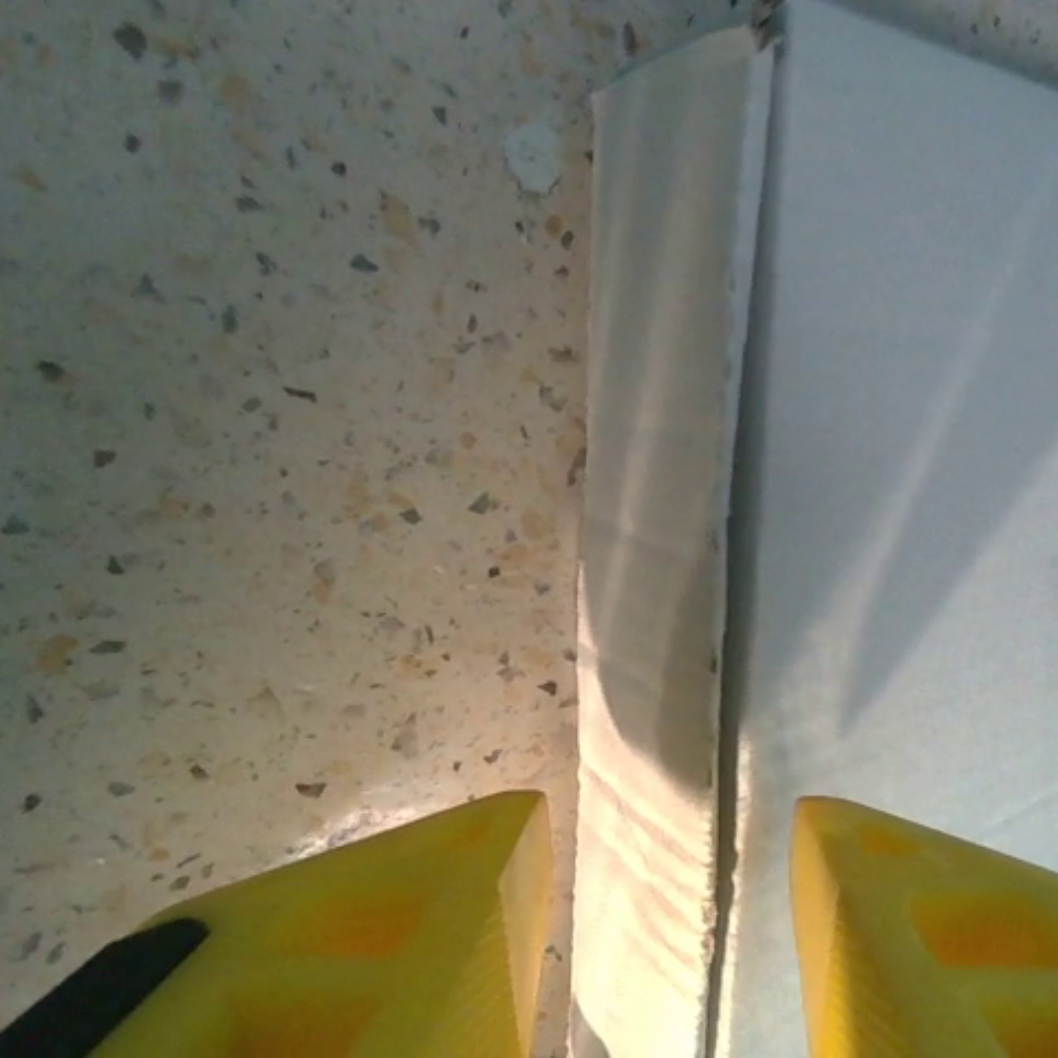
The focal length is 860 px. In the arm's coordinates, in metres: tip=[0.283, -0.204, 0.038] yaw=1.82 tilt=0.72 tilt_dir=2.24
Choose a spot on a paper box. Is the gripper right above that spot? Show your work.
Paper box: at (979, 373)
Spot straight below the gripper: (670, 843)
Error right in the picture: about 0.045 m
Error up in the picture: about 0.050 m
Picture right, in the arm's axes = (cos(yaw), sin(yaw)) = (cos(1.82), sin(1.82)) = (-0.247, 0.969)
Picture up, in the arm's axes = (-sin(yaw), cos(yaw)) = (-0.969, -0.247)
Move = error right * picture right + error up * picture up = 0.045 * (-0.247, 0.969) + 0.050 * (-0.969, -0.247) = (-0.060, 0.031) m
Goal = tip + move = (0.283, -0.204) + (-0.060, 0.031) = (0.223, -0.173) m
Length of the move = sqrt((-0.060)^2 + 0.031^2) = 0.068 m
Lined up (within 0.02 m)? 0.068 >= 0.02, so no
